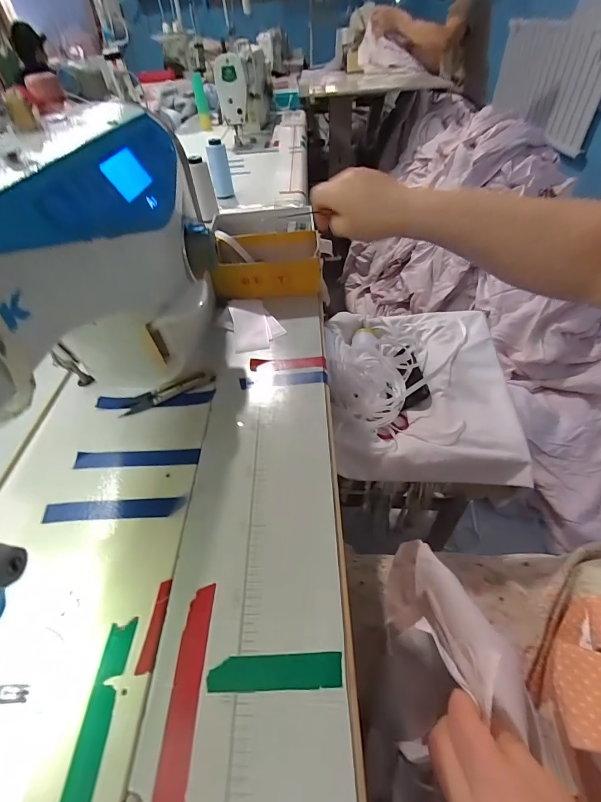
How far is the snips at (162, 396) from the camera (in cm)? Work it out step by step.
Edges: (121, 415), (215, 378)
Actual size ≈ 10.9 cm
Apparent size = √((215 - 121)² + (415 - 378)²) = 101 px
Focal length ≈ 360 px
Distance = focal length × actual size / apparent size = 360 × 10.9 / 101 = 38.9 cm
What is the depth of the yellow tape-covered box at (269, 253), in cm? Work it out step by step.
Edges: (211, 272), (322, 272)
Actual size ≈ 16.4 cm
Apparent size = 322 - 211 = 111 px
Distance = focal length × actual size / apparent size = 360 × 16.4 / 111 = 53.2 cm
